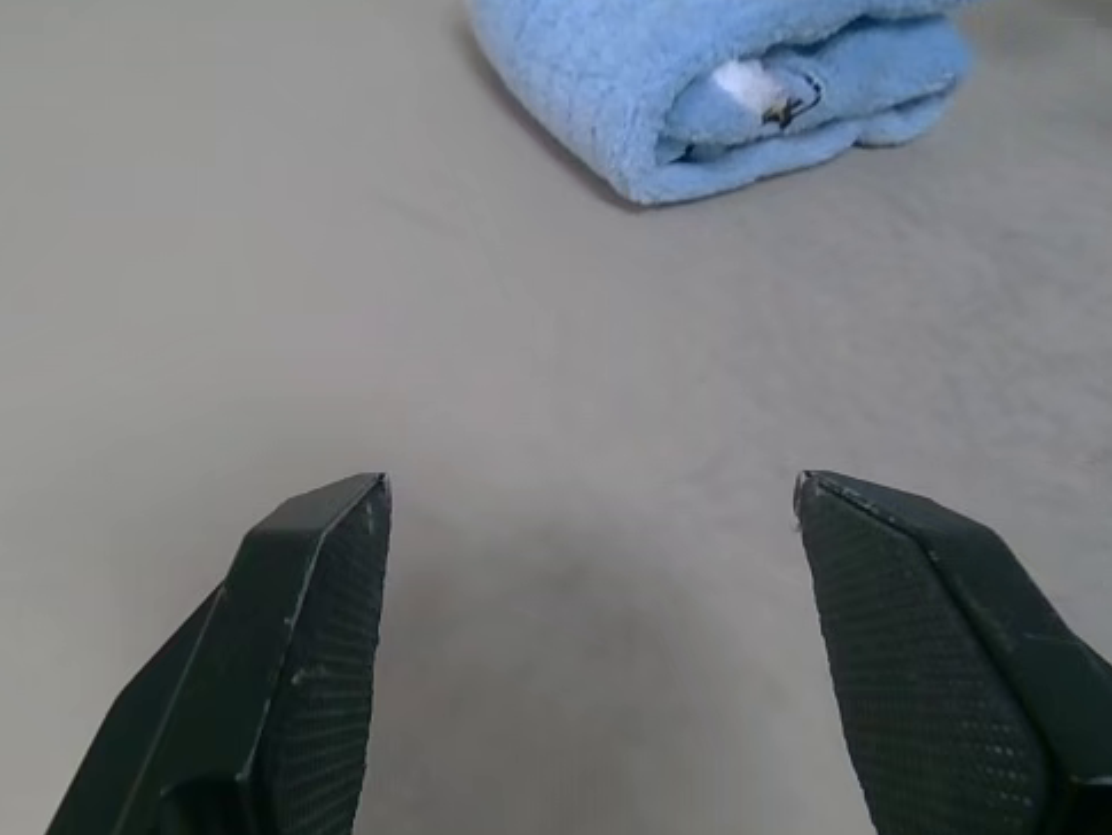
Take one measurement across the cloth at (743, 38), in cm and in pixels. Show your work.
True size ≈ 14.2 cm
Edge pixels: (478, 38), (961, 38)
Size in pixels = 961 − 478 = 483 px
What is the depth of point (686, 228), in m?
0.224
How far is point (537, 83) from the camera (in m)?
0.245
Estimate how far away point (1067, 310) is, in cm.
20.9
